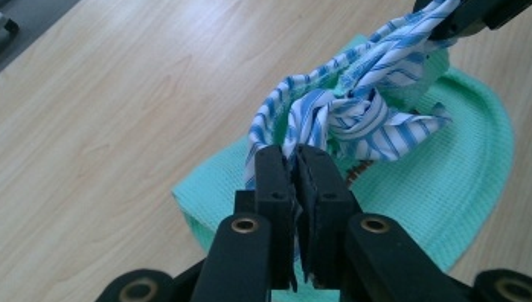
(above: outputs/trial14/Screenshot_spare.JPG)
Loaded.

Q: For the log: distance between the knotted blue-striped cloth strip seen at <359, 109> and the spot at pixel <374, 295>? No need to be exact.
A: Approx. 7 centimetres.
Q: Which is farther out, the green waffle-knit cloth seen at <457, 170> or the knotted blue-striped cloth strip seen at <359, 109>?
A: The green waffle-knit cloth.
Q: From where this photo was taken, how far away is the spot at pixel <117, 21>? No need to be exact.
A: Approx. 32 centimetres.
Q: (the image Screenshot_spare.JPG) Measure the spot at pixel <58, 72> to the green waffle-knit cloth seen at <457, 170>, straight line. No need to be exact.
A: Approx. 34 centimetres.
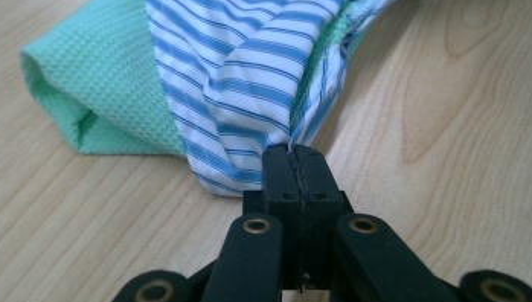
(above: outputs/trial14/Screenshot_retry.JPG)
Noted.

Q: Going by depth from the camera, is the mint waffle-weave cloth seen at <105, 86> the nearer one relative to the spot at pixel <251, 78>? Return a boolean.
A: False
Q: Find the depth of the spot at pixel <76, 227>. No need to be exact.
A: Approx. 13 centimetres.
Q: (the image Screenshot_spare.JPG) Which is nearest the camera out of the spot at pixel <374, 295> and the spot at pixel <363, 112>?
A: The spot at pixel <374, 295>.
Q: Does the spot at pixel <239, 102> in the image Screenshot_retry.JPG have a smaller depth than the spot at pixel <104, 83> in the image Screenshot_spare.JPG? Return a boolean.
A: True
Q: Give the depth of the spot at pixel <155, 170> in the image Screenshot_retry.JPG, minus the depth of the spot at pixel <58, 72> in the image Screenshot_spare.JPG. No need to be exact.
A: -17 centimetres.
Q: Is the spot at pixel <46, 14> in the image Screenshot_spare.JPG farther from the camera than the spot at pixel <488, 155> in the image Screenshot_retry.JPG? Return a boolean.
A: True
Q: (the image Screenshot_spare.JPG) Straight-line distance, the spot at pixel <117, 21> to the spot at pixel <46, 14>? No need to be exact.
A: Approx. 143 centimetres.
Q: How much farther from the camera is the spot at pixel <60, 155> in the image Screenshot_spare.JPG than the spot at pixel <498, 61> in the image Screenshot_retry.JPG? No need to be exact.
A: 11 centimetres.
